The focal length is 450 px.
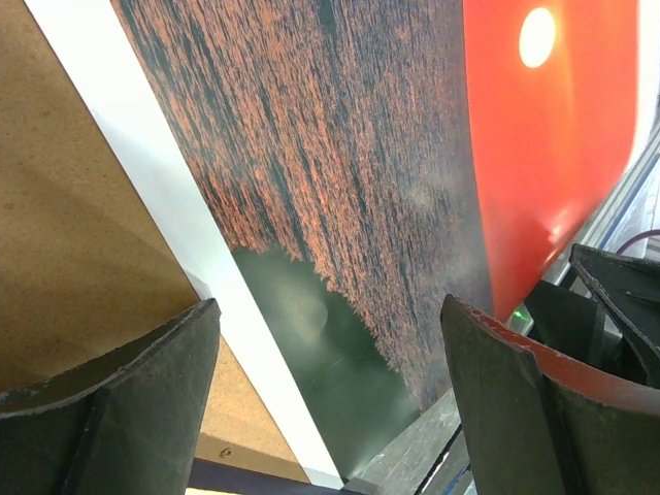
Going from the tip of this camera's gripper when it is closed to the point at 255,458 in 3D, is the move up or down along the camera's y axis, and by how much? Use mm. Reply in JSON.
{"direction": "down", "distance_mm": 75}

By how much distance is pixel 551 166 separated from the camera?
293 millimetres

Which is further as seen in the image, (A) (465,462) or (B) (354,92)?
(A) (465,462)

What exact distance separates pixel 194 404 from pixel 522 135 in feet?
0.728

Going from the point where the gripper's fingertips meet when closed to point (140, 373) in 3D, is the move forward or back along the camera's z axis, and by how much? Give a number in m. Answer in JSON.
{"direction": "back", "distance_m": 0.061}

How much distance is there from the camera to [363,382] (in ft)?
0.780

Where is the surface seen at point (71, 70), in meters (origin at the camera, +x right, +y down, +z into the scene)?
(-0.058, -0.039, 0.099)

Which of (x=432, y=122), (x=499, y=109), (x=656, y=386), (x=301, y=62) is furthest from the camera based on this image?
(x=656, y=386)

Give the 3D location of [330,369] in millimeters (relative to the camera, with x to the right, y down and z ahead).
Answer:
(0, 58, 212)

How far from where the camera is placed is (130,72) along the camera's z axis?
10.8 cm

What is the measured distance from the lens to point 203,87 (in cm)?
12.2

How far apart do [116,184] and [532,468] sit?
114 mm

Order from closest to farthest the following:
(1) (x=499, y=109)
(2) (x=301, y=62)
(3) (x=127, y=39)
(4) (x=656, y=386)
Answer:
1. (3) (x=127, y=39)
2. (2) (x=301, y=62)
3. (1) (x=499, y=109)
4. (4) (x=656, y=386)

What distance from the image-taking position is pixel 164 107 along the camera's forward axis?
116 millimetres

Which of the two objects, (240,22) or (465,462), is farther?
(465,462)

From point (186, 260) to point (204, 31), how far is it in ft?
0.213

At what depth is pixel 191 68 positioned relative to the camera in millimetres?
118

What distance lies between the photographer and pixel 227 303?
15.5 centimetres

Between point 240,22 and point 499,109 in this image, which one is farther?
point 499,109

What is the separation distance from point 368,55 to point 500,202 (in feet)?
0.477

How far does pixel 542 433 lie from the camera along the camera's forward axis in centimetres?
7.6

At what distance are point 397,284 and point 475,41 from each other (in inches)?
4.59

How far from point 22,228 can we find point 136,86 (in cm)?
4.3

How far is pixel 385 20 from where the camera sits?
157 mm

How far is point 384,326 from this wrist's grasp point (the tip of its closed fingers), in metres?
0.089

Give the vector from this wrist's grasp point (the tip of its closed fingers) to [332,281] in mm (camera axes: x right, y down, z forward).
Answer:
(1, -5, 40)

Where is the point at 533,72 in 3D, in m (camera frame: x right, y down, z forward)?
(0.107, -0.092, 0.233)
